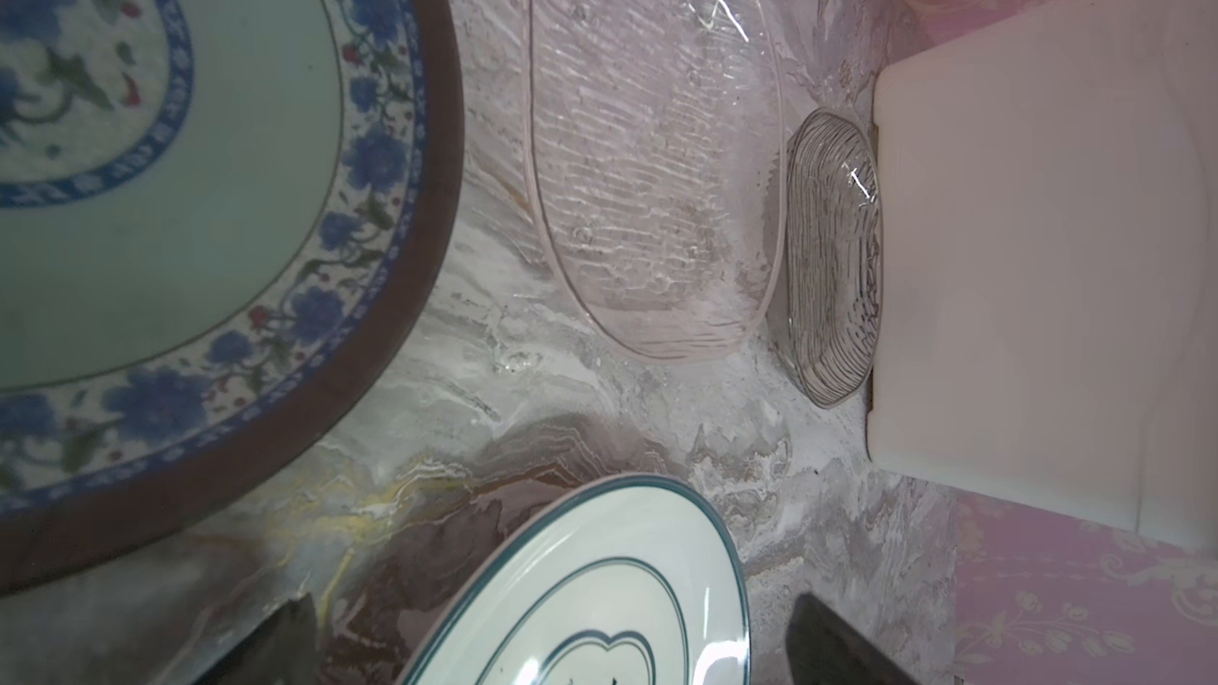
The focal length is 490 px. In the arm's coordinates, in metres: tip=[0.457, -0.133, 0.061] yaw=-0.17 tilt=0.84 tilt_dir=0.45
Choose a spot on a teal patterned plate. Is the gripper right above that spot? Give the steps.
Teal patterned plate: pixel (88, 217)
Spot straight below the gripper: (476, 572)
Offset right in the image ≈ -0.066 m
Offset up in the image ≈ 0.071 m
Image right, in the arm's axes = (cos(yaw), sin(yaw)) = (cos(-0.17), sin(-0.17)) = (0.986, -0.169)
Image up, in the arm's axes = (-sin(yaw), cos(yaw)) = (0.169, 0.986)
Move = offset right * image right + offset up * image up = -0.066 * (0.986, -0.169) + 0.071 * (0.169, 0.986) = (-0.053, 0.081) m
Goal = tip + move = (0.457, -0.133) + (-0.053, 0.081) = (0.404, -0.052) m
Length of the move = sqrt((-0.053)^2 + 0.081^2) = 0.097 m
Lined up (within 0.02 m)? 0.097 >= 0.02, so no
